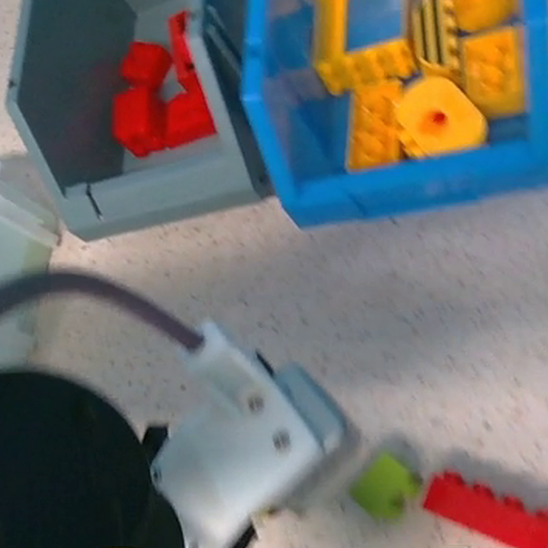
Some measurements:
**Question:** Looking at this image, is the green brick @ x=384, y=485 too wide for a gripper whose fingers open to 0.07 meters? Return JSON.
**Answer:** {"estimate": false}

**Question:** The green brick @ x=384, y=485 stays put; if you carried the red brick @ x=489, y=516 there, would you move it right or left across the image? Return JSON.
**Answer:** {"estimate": "left"}

